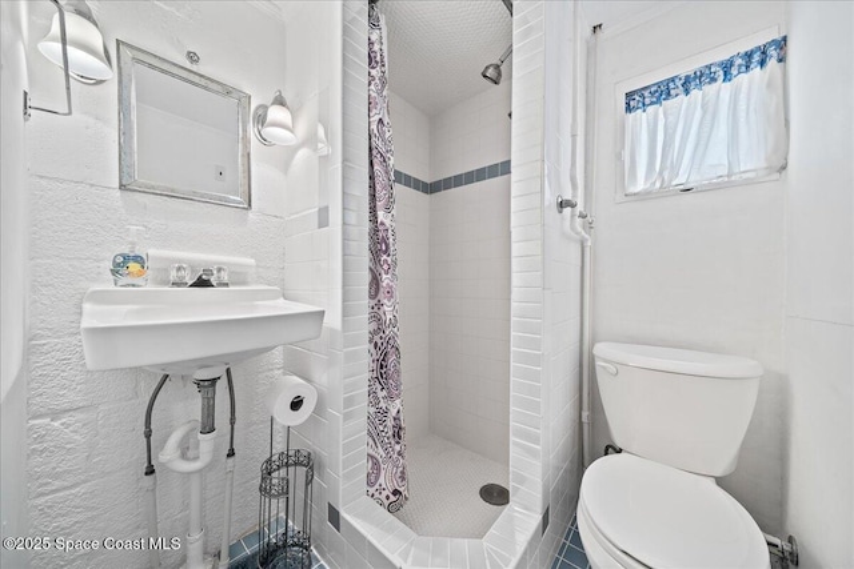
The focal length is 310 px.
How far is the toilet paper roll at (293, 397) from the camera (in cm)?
105.7
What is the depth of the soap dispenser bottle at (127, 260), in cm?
96.2
